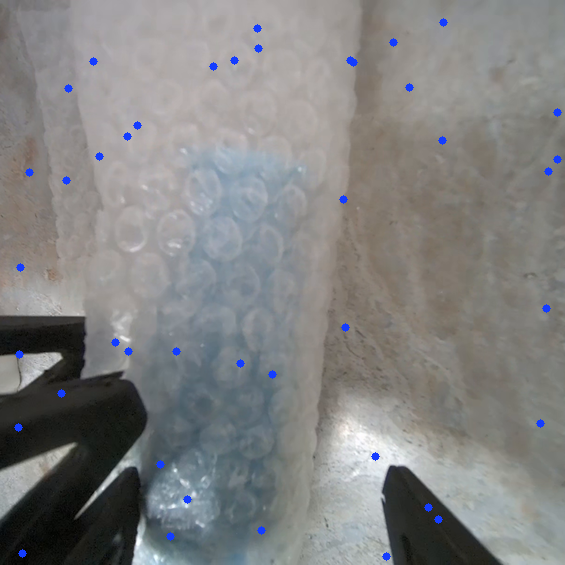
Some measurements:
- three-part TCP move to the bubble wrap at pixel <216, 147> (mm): left by 12, then up by 84, then forward by 22
